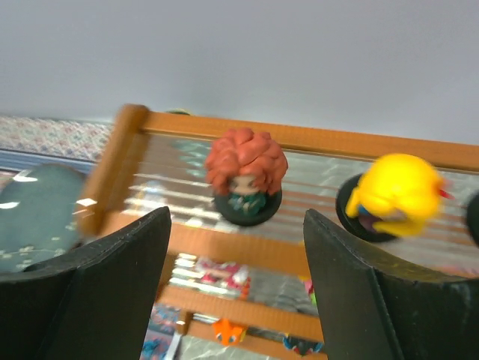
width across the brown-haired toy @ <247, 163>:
4 cm
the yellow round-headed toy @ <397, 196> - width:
4 cm
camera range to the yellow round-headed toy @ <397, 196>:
13 cm
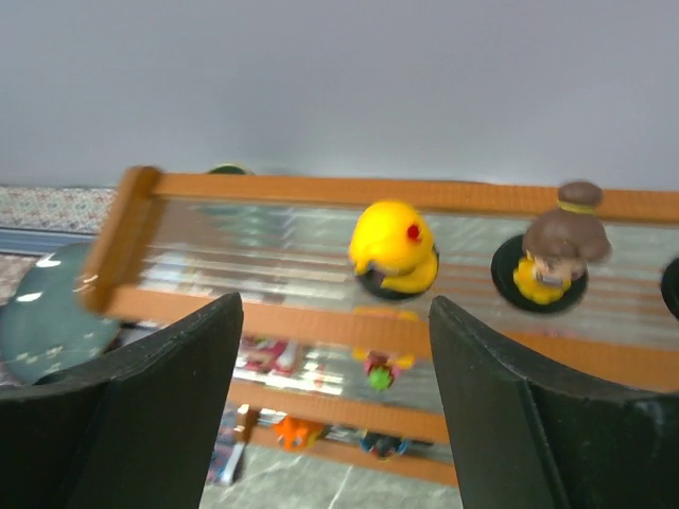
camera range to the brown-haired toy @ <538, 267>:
19 cm
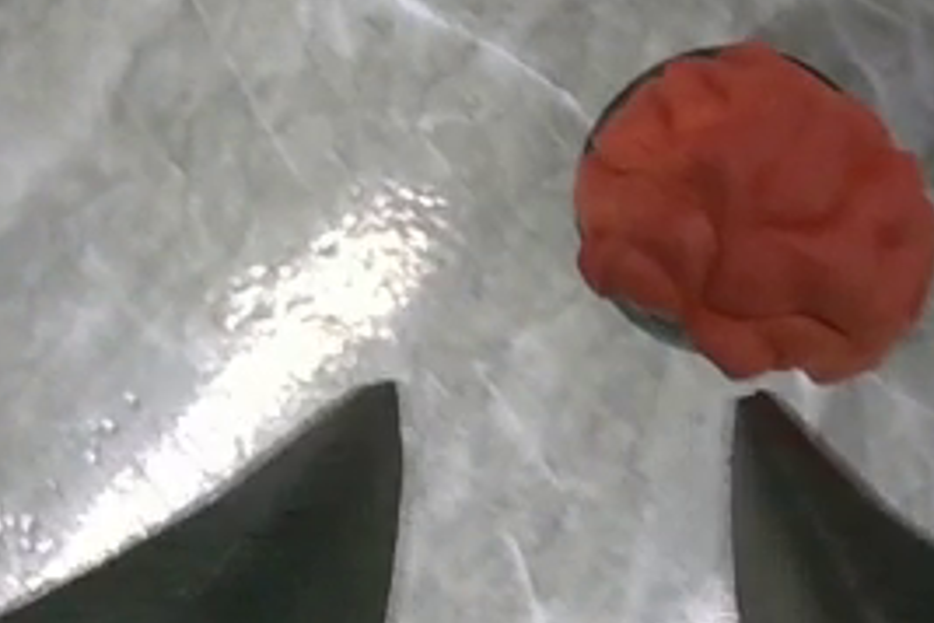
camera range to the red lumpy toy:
16 cm
